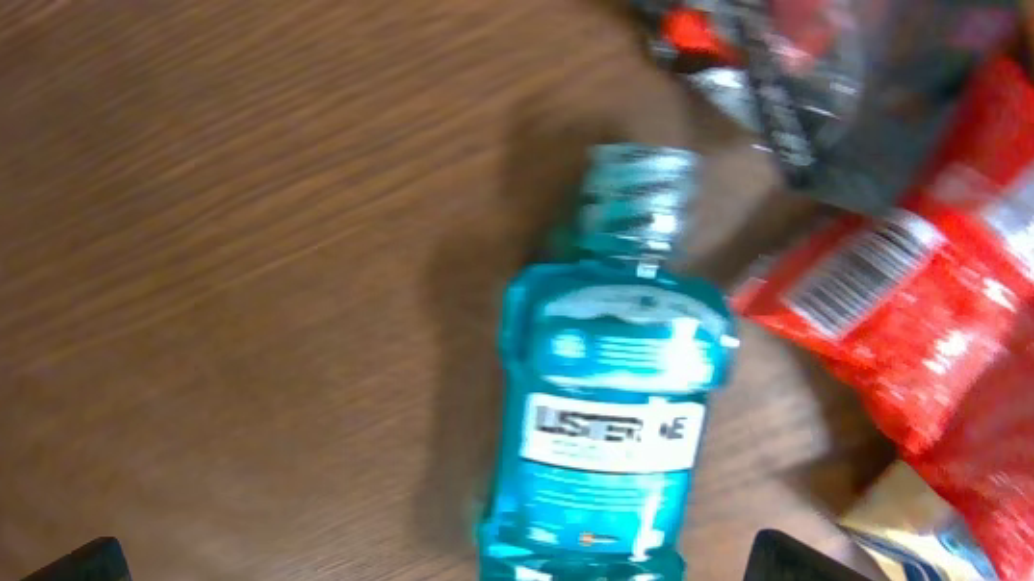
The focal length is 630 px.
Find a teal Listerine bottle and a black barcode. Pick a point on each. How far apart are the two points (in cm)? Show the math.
Teal Listerine bottle: pixel (619, 333), depth: about 19.1 cm
Black barcode: pixel (853, 279), depth: about 19.7 cm
Gap in the image plane: about 7.9 cm
Depth gap = 19.7 - 19.1 = 0.6 cm
Distance = sqrt(gap in the image plane^2 + depth gap^2) = sqrt(7.9^2 + 0.6^2) = 7.9 cm
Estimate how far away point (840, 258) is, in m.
0.20
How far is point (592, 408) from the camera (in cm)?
20.3
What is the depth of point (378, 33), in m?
0.20
